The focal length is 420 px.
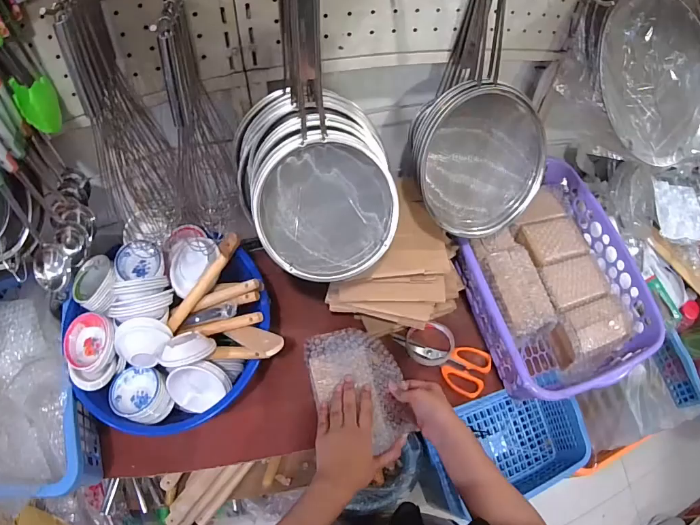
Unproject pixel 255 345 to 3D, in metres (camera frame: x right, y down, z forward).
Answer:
(-0.121, 0.108, 0.522)

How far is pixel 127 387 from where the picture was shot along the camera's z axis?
54.2cm

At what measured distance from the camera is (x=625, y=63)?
492mm

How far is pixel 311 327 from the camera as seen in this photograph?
2.349ft

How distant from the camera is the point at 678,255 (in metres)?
0.746

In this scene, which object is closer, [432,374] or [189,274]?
[189,274]

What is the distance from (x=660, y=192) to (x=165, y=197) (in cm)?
101.8

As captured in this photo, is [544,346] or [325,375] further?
[544,346]

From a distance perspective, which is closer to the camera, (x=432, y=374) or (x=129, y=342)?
(x=129, y=342)

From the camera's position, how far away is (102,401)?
0.512 m

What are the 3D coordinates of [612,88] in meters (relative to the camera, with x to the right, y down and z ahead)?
(0.382, -0.248, 0.479)

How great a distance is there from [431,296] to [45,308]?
64.8cm

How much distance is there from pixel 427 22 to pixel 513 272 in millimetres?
422

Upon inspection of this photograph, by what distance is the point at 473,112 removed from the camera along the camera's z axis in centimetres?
54.5

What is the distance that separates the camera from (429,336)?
714 mm

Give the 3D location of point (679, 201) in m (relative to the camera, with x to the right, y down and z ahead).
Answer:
(0.782, -0.136, 0.759)

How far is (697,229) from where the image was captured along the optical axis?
0.708 m

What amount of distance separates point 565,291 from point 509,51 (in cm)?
41.8

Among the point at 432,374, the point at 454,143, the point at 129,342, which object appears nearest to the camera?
the point at 129,342

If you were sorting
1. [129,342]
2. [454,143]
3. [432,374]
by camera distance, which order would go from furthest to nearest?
[432,374] → [454,143] → [129,342]

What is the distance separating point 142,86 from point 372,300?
1.448 ft

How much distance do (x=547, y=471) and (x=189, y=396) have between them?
93.3cm

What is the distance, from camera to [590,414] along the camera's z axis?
107.0cm
